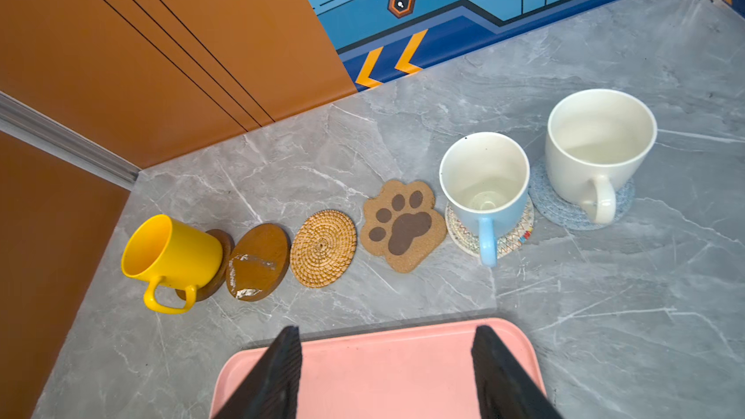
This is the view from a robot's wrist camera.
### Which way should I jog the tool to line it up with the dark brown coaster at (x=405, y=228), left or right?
Pretty sure it's right.

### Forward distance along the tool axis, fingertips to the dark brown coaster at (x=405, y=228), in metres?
0.259 m.

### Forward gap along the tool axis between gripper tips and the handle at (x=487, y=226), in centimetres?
The handle at (x=487, y=226): 15.3 cm.

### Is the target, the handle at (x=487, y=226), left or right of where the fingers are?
Right, judging by the image.

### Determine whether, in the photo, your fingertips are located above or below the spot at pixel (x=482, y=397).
The fingertips appear above the spot at pixel (x=482, y=397) in the photo.

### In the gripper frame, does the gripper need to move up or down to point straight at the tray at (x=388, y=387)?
To aim directly at the tray at (x=388, y=387), the end effector must shift, in its own frame, down.

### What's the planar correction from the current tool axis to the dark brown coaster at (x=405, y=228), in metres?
It's 0.023 m to the right and 0.153 m down in the gripper's frame.

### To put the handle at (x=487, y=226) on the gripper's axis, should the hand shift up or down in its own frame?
To aim directly at the handle at (x=487, y=226), the end effector must shift, in its own frame, down.

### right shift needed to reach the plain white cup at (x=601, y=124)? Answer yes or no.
Yes

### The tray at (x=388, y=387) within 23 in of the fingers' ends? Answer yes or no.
Yes

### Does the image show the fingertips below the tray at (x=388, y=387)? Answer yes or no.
No.

